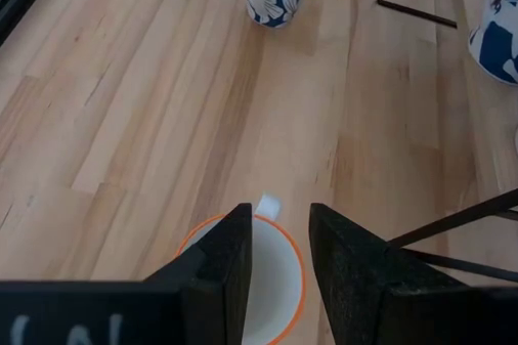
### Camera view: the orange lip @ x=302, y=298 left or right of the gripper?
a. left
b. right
b.

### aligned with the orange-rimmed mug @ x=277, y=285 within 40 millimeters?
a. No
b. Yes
a.

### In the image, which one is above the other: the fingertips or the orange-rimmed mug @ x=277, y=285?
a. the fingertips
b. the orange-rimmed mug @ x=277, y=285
a.

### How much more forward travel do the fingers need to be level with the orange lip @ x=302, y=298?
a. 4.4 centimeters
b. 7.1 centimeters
b.

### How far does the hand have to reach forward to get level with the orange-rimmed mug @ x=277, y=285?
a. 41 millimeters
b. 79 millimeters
b.

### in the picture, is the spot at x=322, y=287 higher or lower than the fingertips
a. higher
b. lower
b.

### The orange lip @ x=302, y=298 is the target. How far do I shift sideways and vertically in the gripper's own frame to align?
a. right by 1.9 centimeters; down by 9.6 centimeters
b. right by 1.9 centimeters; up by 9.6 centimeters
a.

